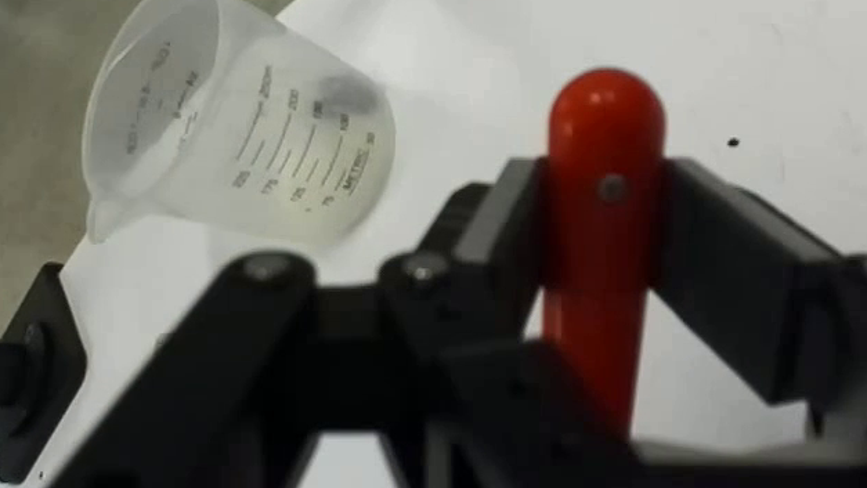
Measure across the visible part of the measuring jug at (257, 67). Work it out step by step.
Physical size ~ 9.4 cm
Edges: (101, 67), (351, 67)
Size in pixels = 351 - 101 = 250 px
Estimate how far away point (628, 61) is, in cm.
30.3
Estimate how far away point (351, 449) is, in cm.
33.4
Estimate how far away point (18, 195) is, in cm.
250.4
